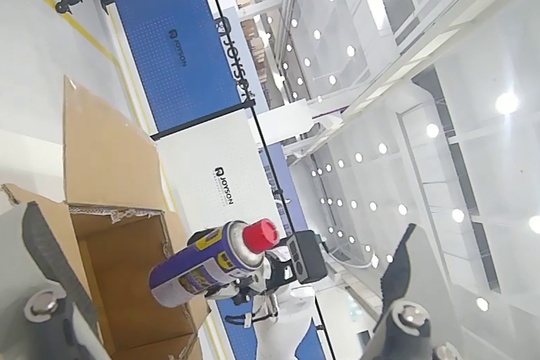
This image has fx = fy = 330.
Width-wise, the spray can comes in at 6 centimetres.
The depth at the spray can is 36 centimetres.
